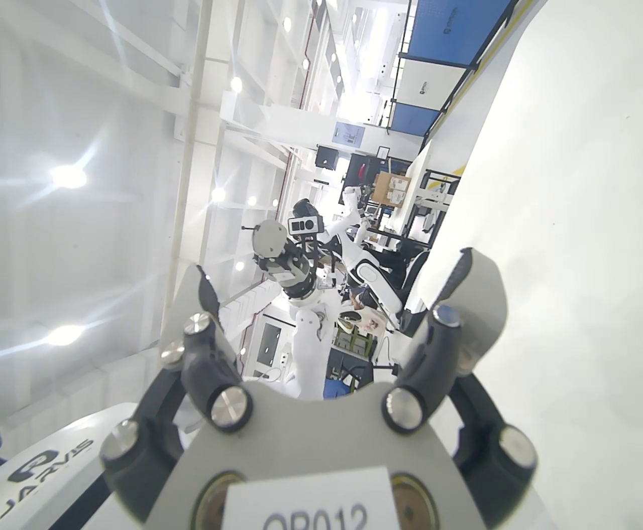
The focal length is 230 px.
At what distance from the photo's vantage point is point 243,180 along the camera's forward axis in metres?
4.271

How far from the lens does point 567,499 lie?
0.138 meters

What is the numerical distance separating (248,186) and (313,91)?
2.428m

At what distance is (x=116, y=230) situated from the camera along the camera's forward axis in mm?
2906

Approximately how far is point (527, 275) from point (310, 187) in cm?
542.9

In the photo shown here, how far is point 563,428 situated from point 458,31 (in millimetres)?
3609

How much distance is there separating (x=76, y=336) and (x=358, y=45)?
681.0 cm

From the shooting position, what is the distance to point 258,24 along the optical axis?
3.577 m

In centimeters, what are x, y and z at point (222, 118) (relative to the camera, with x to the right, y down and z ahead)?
(-171.6, -197.8, 339.3)

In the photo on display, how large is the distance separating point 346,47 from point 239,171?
3404 millimetres

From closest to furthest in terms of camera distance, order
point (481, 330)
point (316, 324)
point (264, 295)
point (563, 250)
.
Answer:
point (481, 330)
point (563, 250)
point (316, 324)
point (264, 295)

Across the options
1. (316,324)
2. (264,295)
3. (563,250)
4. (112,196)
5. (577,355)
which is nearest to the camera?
(577,355)

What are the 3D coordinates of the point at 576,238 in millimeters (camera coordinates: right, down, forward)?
(207, -9, 192)

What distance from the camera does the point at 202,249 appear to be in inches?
143.30

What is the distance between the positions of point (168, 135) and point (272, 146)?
1.882 meters

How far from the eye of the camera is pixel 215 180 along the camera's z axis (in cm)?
351.1

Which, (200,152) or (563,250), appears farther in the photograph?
(200,152)

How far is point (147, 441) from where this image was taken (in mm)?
64

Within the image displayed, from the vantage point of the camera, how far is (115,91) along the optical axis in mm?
2496

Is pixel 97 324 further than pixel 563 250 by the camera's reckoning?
Yes

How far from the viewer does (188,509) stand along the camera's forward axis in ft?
0.157

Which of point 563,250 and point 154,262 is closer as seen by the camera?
point 563,250

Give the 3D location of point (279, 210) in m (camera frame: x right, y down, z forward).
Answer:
(-1.381, -0.937, 5.504)
